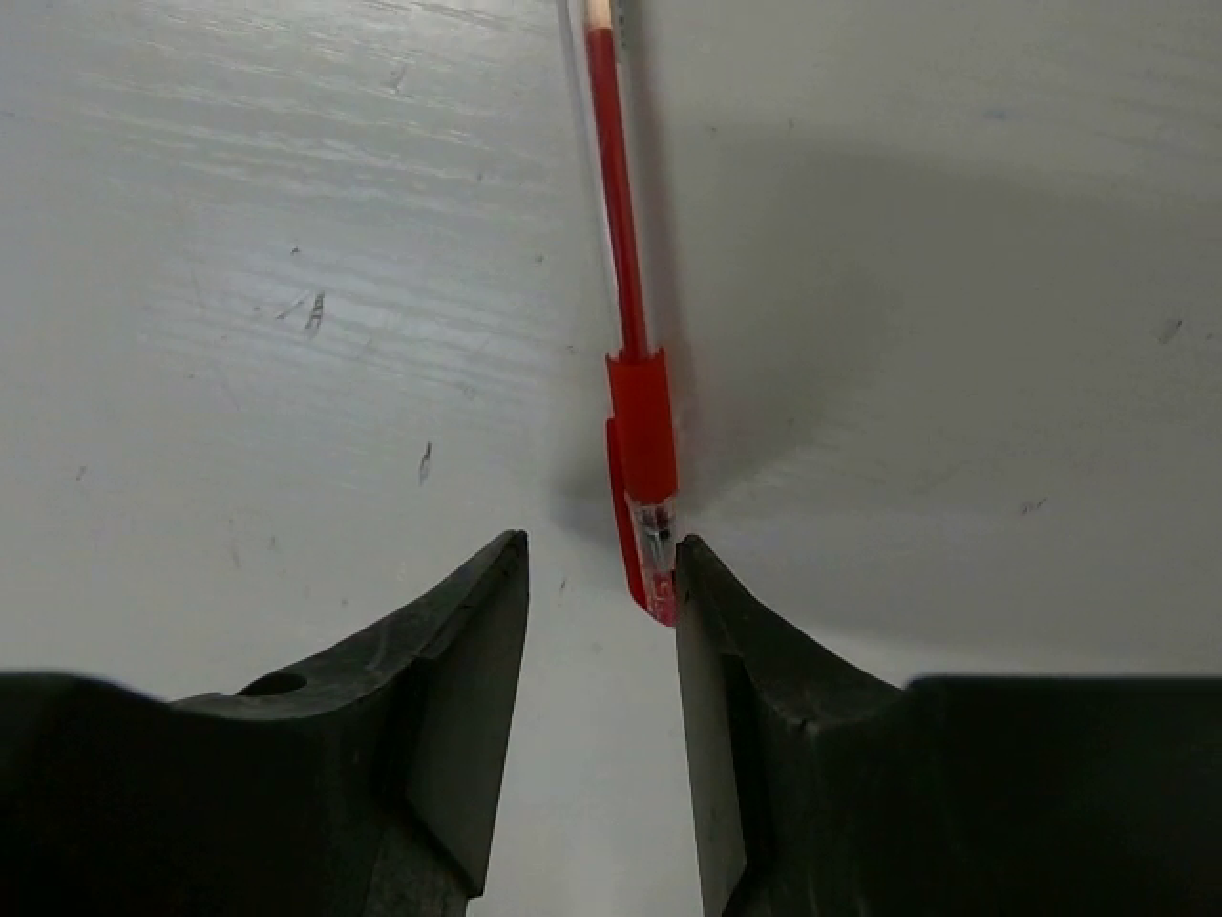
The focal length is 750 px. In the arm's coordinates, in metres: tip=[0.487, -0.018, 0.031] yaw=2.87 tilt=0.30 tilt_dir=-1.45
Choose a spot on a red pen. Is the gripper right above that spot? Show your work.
Red pen: pixel (642, 467)
Where the gripper would land: (606, 514)
Error right in the image ≈ 0.009 m
Error up in the image ≈ 0.019 m
Image right, in the arm's axes = (cos(yaw), sin(yaw)) = (cos(2.87), sin(2.87)) = (-0.963, 0.268)
Image up, in the arm's axes = (-sin(yaw), cos(yaw)) = (-0.268, -0.963)
Move = error right × image right + error up × image up = 0.009 × (-0.963, 0.268) + 0.019 × (-0.268, -0.963) = (-0.014, -0.016) m
Goal = tip + move = (0.487, -0.018) + (-0.014, -0.016) = (0.473, -0.034) m
Length of the move = √((-0.014)² + (-0.016)²) = 0.021 m
Lined up (within 0.02 m)? 0.021 ≥ 0.02, so no
